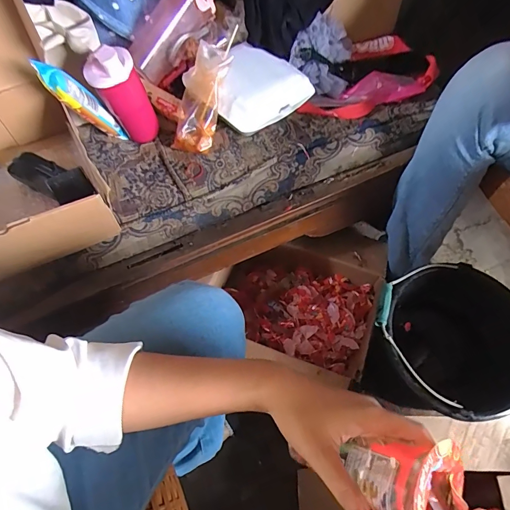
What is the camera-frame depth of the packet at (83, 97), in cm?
57.8
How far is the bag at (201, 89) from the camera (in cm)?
61.8
